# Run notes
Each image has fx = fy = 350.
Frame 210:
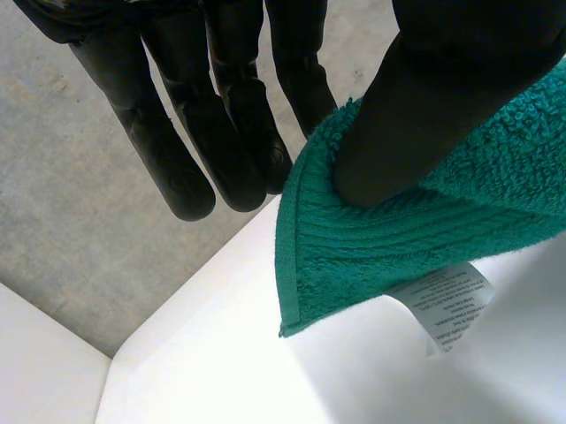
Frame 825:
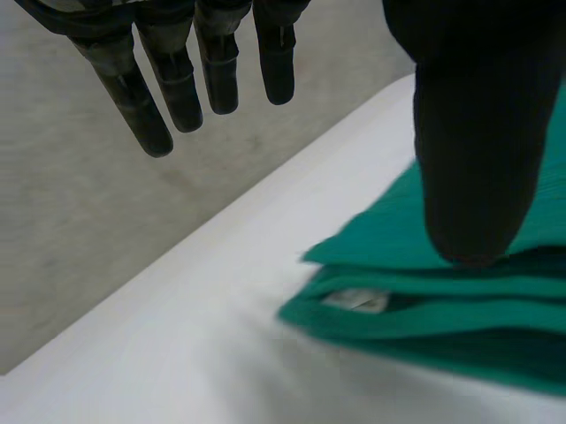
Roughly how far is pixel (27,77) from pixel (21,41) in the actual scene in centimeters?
I get 5.2cm.
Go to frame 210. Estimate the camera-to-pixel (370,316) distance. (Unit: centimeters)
Maybe 29.3cm.
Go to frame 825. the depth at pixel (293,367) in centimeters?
Around 24.1cm.
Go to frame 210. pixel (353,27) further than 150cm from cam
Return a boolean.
false
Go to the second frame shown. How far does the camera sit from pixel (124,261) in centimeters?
Looks like 59.8cm.
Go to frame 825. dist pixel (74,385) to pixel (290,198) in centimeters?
Looks like 34.1cm.
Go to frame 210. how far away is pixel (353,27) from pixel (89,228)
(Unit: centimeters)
About 66.3cm apart.
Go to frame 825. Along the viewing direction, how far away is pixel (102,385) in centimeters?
It's about 33.2cm away.
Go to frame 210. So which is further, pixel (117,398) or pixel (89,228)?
Pixel (89,228) is the farther one.
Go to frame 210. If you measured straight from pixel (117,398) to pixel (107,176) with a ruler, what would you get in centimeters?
Straight line: 37.5cm.
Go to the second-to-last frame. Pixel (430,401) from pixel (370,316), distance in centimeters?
Estimated: 9.0cm.
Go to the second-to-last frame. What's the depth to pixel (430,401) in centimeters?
Around 20.8cm.
